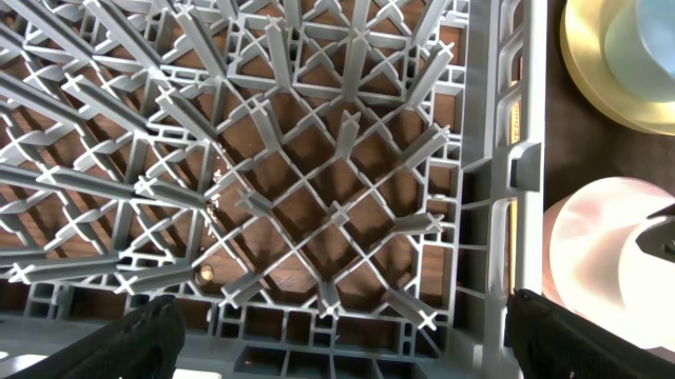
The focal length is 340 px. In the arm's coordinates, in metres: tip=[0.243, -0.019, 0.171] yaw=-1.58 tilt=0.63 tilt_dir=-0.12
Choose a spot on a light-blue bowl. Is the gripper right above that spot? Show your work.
Light-blue bowl: at (640, 31)
Going straight down, the gripper lands at: (320, 271)
Offset right in the image ≈ 0.241 m
Offset up in the image ≈ 0.185 m
Image right, in the arm's axes = (cos(yaw), sin(yaw)) = (cos(-1.58), sin(-1.58)) = (-0.009, -1.000)
Image up, in the arm's axes = (-sin(yaw), cos(yaw)) = (1.000, -0.009)
Move = offset right × image right + offset up × image up = 0.241 × (-0.009, -1.000) + 0.185 × (1.000, -0.009) = (0.183, -0.243) m
Target = tip + move = (0.243, -0.019) + (0.183, -0.243) = (0.426, -0.262) m
Length of the move = √(0.183² + (-0.243)²) = 0.304 m
Lined up (within 0.02 m)? 0.304 ≥ 0.02, so no
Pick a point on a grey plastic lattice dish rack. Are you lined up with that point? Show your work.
Grey plastic lattice dish rack: at (95, 64)
Going straight down, the gripper lands at: (320, 271)
Offset right in the image ≈ -0.180 m
Offset up in the image ≈ 0.158 m
Image right, in the arm's axes = (cos(yaw), sin(yaw)) = (cos(-1.58), sin(-1.58)) = (-0.009, -1.000)
Image up, in the arm's axes = (-sin(yaw), cos(yaw)) = (1.000, -0.009)
Move = offset right × image right + offset up × image up = -0.180 × (-0.009, -1.000) + 0.158 × (1.000, -0.009) = (0.160, 0.179) m
Target = tip + move = (0.243, -0.019) + (0.160, 0.179) = (0.403, 0.160) m
Length of the move = √(0.160² + 0.179²) = 0.240 m
Lined up (within 0.02 m)? 0.240 ≥ 0.02, so no
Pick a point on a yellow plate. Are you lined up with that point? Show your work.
Yellow plate: at (648, 116)
Going straight down, the gripper lands at: (320, 271)
Offset right in the image ≈ 0.285 m
Offset up in the image ≈ 0.135 m
Image right, in the arm's axes = (cos(yaw), sin(yaw)) = (cos(-1.58), sin(-1.58)) = (-0.009, -1.000)
Image up, in the arm's axes = (-sin(yaw), cos(yaw)) = (1.000, -0.009)
Move = offset right × image right + offset up × image up = 0.285 × (-0.009, -1.000) + 0.135 × (1.000, -0.009) = (0.132, -0.286) m
Target = tip + move = (0.243, -0.019) + (0.132, -0.286) = (0.375, -0.305) m
Length of the move = √(0.132² + (-0.286)²) = 0.315 m
Lined up (within 0.02 m)? 0.315 ≥ 0.02, so no
